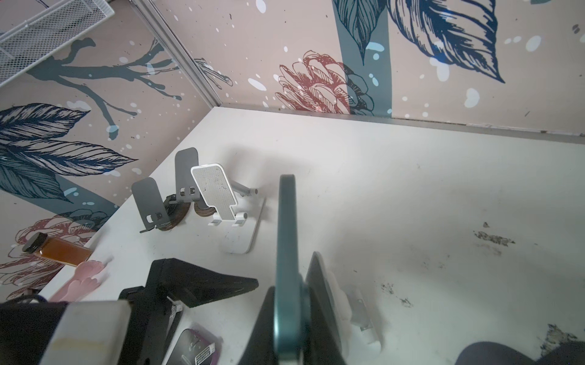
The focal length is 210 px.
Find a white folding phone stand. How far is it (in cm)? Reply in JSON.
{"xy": [246, 204], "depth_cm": 39.9}
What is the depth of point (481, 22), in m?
0.24
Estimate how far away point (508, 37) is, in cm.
24.1
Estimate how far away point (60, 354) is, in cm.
7.5
